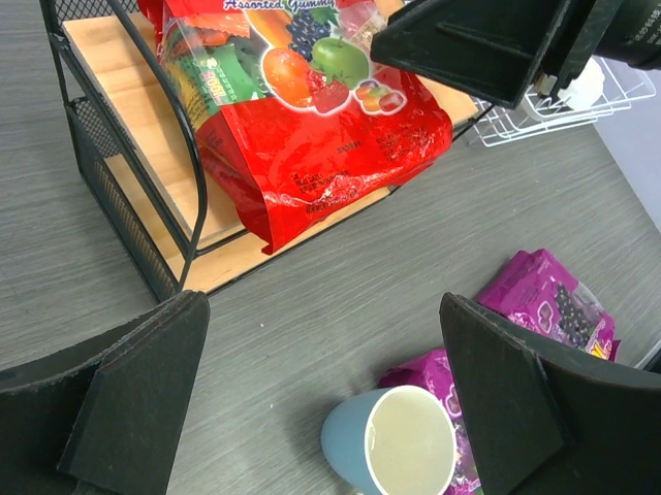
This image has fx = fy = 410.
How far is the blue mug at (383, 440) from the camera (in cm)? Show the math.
Real span: about 11.4 cm
Endpoints: (321, 440), (455, 440)
Span in the image = 455 - 321 = 134 px
Depth = focal length * real span / span in the image = 410 * 11.4 / 134 = 34.9 cm
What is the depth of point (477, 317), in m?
0.11
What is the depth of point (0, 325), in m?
0.30
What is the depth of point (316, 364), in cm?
39.5
